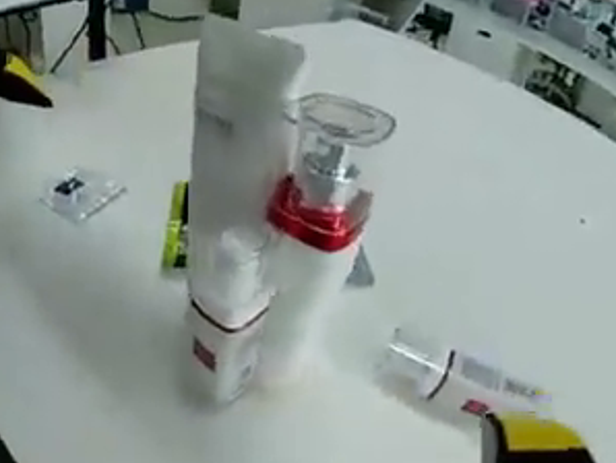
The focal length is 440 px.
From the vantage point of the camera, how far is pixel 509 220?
0.452 meters

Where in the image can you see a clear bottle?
(464, 381)

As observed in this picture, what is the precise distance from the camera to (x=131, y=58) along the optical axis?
2.018ft

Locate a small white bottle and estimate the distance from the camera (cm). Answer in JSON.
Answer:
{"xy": [222, 323], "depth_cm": 17.5}

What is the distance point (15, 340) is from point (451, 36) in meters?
2.443

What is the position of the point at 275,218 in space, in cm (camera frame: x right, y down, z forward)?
(-1.3, -0.5, 17.2)

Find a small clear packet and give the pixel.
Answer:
(81,191)

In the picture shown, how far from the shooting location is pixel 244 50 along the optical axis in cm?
16.4

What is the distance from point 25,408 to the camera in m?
0.192

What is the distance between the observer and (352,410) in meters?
0.246

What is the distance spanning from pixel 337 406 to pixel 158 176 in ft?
0.854

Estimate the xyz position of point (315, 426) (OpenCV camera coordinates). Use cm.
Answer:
(0.7, 11.1, 23.2)

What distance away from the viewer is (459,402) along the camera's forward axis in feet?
0.809

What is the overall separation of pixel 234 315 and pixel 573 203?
54.9cm

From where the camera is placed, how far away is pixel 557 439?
84 millimetres

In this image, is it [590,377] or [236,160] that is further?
[590,377]

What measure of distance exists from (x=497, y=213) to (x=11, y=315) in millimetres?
468

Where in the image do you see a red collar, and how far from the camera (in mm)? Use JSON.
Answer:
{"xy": [319, 220], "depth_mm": 169}

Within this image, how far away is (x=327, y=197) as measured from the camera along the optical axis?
0.549 ft

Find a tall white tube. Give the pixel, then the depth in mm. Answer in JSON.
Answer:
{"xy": [234, 137], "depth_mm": 182}

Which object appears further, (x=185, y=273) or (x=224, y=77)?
(x=185, y=273)

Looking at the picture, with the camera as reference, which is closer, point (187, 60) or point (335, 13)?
point (187, 60)

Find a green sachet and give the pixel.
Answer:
(176,228)
